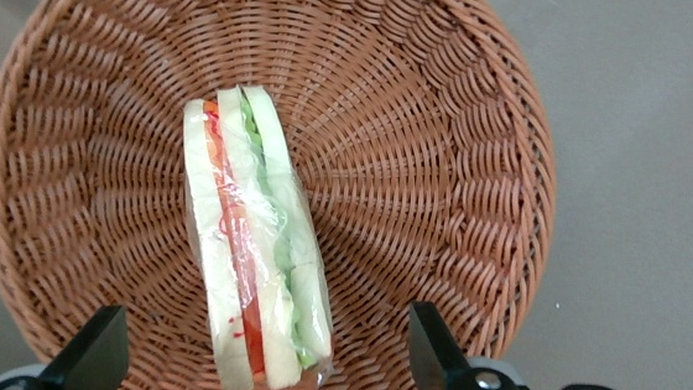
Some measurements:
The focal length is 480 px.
Horizontal direction for moving the basket at column 421, row 66 to the sandwich? (left/right)
A. right
B. left
B
On screen, is the sandwich positioned down or up compared with the basket at column 421, row 66?
A. down
B. up
A
